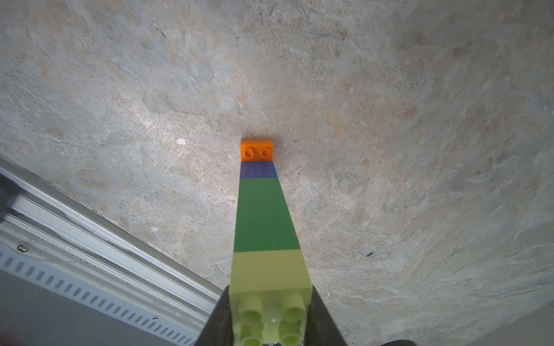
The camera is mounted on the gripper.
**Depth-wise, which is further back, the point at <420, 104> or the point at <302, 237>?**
point at <302, 237>

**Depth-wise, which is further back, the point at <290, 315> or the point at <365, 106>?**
point at <365, 106>

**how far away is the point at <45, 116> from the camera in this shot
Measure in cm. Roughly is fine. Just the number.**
18

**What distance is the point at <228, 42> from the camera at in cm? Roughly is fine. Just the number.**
17

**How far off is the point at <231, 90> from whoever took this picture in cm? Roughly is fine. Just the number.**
18

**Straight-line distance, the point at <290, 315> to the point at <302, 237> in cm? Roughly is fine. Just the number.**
19

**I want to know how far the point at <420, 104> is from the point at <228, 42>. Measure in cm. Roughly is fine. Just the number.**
20

